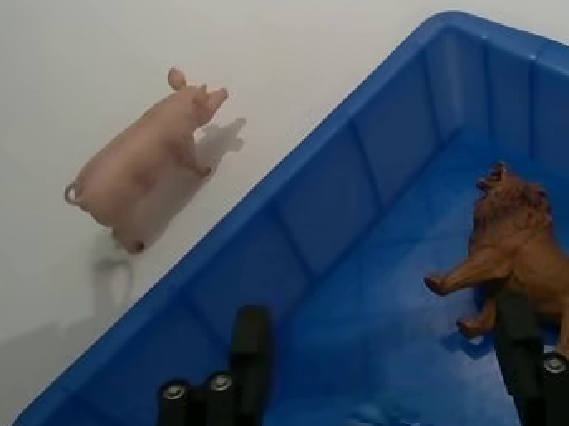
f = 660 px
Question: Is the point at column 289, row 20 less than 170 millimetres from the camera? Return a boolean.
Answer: False

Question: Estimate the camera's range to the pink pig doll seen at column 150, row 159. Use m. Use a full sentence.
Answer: Looking through the camera, the pink pig doll seen at column 150, row 159 is about 0.326 metres away.

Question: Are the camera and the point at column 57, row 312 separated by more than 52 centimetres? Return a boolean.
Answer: False

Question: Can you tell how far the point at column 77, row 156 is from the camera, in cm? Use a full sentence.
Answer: Looking through the camera, the point at column 77, row 156 is about 40.7 centimetres away.

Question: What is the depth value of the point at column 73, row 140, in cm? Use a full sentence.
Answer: In camera coordinates, the point at column 73, row 140 has a depth of 41.6 centimetres.

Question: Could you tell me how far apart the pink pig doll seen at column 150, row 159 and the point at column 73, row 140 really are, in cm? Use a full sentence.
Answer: As the crow flies, the pink pig doll seen at column 150, row 159 to the point at column 73, row 140 is 11.2 centimetres.

